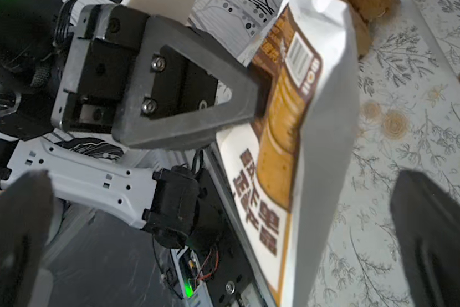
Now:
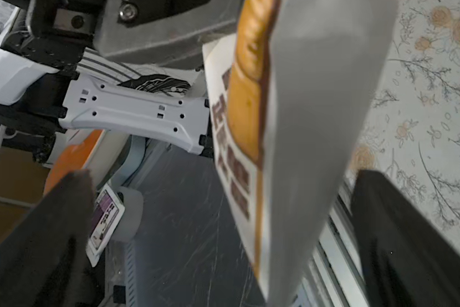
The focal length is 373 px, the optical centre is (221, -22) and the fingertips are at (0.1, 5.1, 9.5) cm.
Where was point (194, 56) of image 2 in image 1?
[206, 140]
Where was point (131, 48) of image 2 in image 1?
[154, 137]
